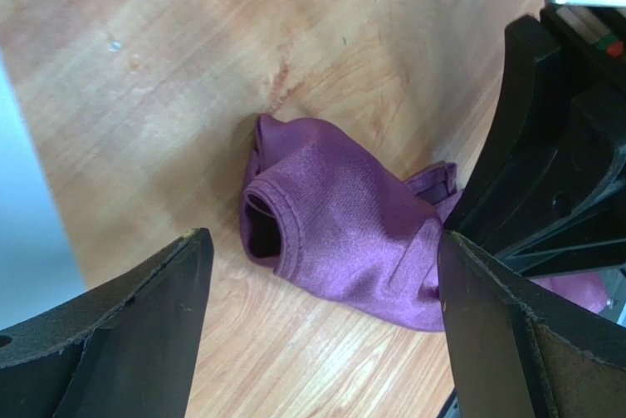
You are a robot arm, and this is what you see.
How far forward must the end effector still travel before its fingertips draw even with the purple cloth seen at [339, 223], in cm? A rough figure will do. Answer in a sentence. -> The along-axis distance from the fingertips to the purple cloth seen at [339, 223] works out to 2 cm.
